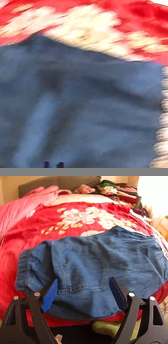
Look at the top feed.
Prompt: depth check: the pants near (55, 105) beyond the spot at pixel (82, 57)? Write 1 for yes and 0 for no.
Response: 0

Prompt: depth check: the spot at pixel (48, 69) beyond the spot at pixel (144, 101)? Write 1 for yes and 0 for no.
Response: 1

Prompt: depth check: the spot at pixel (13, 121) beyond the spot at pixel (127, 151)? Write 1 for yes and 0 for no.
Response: 1

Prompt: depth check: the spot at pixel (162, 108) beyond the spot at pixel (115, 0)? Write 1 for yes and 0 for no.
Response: 0

